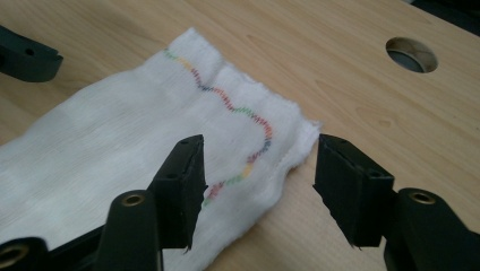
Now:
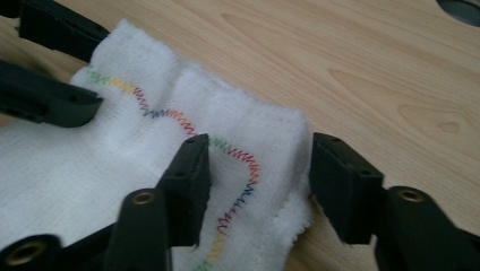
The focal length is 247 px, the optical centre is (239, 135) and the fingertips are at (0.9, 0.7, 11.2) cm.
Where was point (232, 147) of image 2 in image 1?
[254, 113]
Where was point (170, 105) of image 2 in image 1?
[214, 84]
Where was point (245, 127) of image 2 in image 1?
[263, 105]
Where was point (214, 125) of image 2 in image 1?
[242, 100]
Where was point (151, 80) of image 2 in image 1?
[204, 66]
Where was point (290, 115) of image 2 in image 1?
[291, 105]
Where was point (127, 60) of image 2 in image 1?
[191, 51]
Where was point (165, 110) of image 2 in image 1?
[211, 87]
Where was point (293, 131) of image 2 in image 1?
[293, 114]
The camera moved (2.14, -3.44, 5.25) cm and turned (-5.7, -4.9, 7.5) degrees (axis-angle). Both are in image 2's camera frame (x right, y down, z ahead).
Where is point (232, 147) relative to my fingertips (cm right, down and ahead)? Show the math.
Match in image 1: (254, 113)
Lens distortion: small
Corrected for the turn = (254, 113) rotated by (5.7, 4.9, -7.5) degrees = (271, 84)
Disparity in y = 84 − 147 = -63 px
Pixels from centre = 84 − 135 = -51 px
Depth = (focal length × move down − pixels from centre × move ahead) / disparity = (247 × (-3.44) − (-51) × 5.25) / (-63) = (-849.68 − (-267.75)) / (-63) = -581.93 / (-63) = 9.2 cm
Right of the camera = (x − centre x) × depth / focal length = (232 − 239) × 9.2 / 247 = -0.3 cm
Down from the camera = (y − centre y) × depth / focal length = (147 − 135) × 9.2 / 247 = 0.4 cm
From the fingertips = (right, down, depth) − fingertips = (-0.3, 0.4, 9.2) − (0.9, 0.7, 11.2) = (-1.2, -0.3, -2.0) cm
Is that point where the fingertips would close? yes
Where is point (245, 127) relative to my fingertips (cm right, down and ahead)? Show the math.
Match in image 1: (263, 105)
Lens distortion: small
Corrected for the turn = (263, 105) rotated by (5.7, 4.9, -7.5) degrees = (279, 75)
Disparity in y = 75 − 127 = -52 px
Pixels from centre = 75 − 135 = -60 px
Depth = (focal length × move down − pixels from centre × move ahead) / disparity = (247 × (-3.44) − (-60) × 5.25) / (-52) = (-849.68 − (-315)) / (-52) = -534.68 / (-52) = 10.3 cm
Right of the camera = (x − centre x) × depth / focal length = (245 − 239) × 10.3 / 247 = 0.3 cm
Down from the camera = (y − centre y) × depth / focal length = (127 − 135) × 10.3 / 247 = -0.3 cm
From the fingertips = (right, down, depth) − fingertips = (0.3, -0.3, 10.3) − (0.9, 0.7, 11.2) = (-0.6, -1.0, -0.9) cm
Is that point where the fingertips would close? maybe
